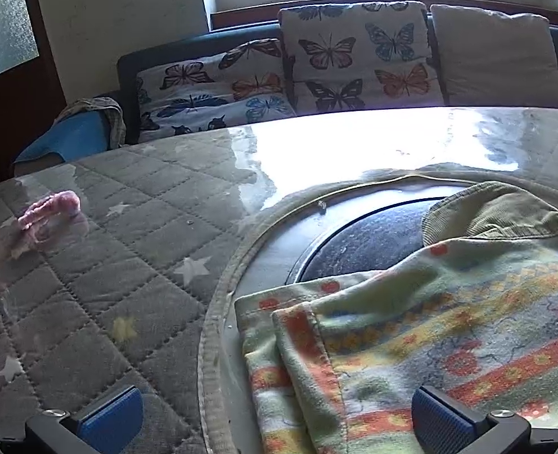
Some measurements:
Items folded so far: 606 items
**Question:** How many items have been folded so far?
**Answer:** 606 items

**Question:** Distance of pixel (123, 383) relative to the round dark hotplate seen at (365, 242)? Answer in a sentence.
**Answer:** It comes to 17.0 cm.

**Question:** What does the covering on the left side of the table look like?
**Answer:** Grey, quilted, with stars

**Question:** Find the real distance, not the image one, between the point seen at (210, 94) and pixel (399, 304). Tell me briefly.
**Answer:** roughly 153.9 cm

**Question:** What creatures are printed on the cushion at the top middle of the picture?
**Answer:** Butterflies

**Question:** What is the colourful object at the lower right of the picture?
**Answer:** It is a folded piece of patterned fabric.

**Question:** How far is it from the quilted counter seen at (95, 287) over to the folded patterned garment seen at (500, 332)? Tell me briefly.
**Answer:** roughly 24.3 cm

